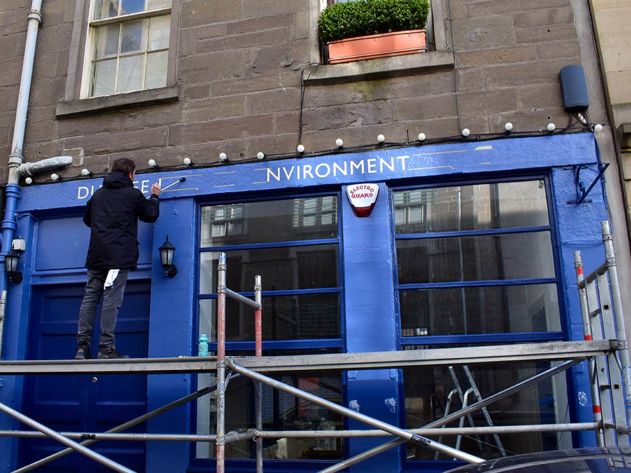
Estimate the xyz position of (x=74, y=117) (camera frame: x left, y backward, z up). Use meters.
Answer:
(2.89, -7.35, 1.43)

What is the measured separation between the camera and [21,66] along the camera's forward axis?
25.5ft

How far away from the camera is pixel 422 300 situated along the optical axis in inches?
240

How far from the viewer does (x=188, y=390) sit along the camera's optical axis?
6139 millimetres

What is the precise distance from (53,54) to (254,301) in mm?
4257

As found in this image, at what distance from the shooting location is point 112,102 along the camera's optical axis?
7177 mm

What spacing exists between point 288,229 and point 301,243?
23cm

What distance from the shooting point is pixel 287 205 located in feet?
21.7

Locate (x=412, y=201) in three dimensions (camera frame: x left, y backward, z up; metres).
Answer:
(-0.98, -6.37, 0.35)

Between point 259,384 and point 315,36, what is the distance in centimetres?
393

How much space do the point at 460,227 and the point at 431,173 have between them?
0.61 metres

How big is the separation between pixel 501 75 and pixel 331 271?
2.63 m

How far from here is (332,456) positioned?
588 cm

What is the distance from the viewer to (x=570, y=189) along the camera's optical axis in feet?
19.6

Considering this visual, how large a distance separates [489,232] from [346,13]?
280 centimetres

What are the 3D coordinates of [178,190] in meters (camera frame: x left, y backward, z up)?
(1.49, -6.71, 0.50)

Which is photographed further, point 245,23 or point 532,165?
point 245,23

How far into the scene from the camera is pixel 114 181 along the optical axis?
602 centimetres

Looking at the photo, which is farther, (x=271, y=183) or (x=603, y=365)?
(x=271, y=183)

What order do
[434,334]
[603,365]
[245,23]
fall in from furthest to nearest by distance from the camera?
[245,23]
[434,334]
[603,365]

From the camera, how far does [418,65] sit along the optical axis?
255 inches

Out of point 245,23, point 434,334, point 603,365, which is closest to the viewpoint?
point 603,365
